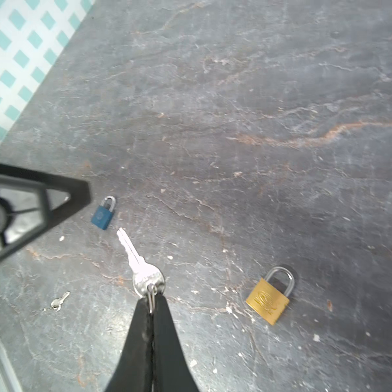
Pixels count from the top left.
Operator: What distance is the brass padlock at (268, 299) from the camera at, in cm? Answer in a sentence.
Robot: Seen from the camera, the brass padlock at (268, 299) lies at a depth of 19.9 cm.
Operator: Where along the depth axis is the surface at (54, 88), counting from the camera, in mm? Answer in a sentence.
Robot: The camera sees the surface at (54, 88) at a depth of 434 mm.
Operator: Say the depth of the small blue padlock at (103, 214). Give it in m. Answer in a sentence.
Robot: The small blue padlock at (103, 214) is at a depth of 0.273 m.
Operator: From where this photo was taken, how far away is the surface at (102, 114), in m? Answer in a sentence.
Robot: The z-distance from the camera to the surface at (102, 114) is 0.353 m.
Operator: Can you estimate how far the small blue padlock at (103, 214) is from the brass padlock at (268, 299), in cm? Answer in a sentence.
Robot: From the brass padlock at (268, 299) to the small blue padlock at (103, 214) it is 20.2 cm.
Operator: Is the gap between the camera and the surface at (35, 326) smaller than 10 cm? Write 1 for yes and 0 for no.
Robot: 0
